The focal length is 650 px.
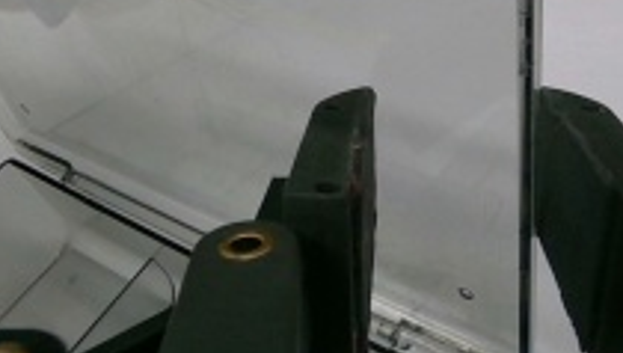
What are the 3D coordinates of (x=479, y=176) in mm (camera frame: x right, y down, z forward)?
(27, 0, 100)

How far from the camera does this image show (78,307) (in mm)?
236

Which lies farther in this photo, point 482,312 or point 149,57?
point 149,57

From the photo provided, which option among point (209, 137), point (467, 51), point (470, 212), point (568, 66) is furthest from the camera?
point (568, 66)

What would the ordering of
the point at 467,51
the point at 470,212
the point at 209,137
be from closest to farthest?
1. the point at 467,51
2. the point at 470,212
3. the point at 209,137

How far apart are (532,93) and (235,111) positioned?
0.247ft

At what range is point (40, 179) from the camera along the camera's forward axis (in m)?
0.222

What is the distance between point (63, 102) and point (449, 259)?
0.430ft

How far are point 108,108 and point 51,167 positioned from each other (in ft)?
0.153

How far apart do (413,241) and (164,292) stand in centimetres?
12.2

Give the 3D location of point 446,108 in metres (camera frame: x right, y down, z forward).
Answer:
(0.021, -0.010, 0.096)

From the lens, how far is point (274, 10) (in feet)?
0.350

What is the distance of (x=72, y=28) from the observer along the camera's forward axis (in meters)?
0.171

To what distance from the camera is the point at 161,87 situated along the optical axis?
163mm

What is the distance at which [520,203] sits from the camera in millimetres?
97

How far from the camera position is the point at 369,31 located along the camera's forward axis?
0.096 meters

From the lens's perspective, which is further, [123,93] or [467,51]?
[123,93]

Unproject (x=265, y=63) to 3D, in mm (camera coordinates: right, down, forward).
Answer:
(-8, -21, 122)

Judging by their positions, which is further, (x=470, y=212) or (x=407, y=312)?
(x=407, y=312)

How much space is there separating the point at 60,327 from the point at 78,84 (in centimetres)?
8.9

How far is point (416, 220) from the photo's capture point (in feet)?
0.400

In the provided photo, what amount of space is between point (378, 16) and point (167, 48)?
6.8 centimetres

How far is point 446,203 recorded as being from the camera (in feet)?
0.364
